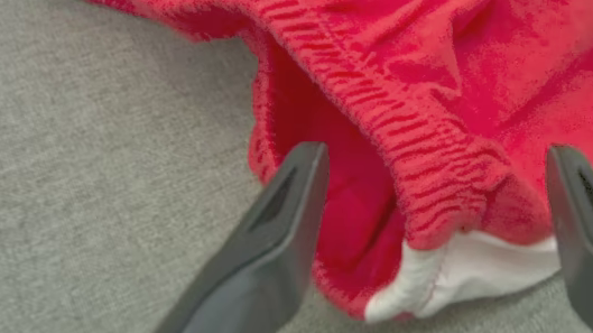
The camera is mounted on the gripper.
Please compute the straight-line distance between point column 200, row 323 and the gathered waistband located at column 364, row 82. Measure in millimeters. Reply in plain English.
About 59 millimeters.
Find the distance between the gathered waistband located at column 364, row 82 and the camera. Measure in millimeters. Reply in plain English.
It's roughly 111 millimeters from the lens.
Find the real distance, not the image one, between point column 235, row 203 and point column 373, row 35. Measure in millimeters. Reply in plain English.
57 millimeters
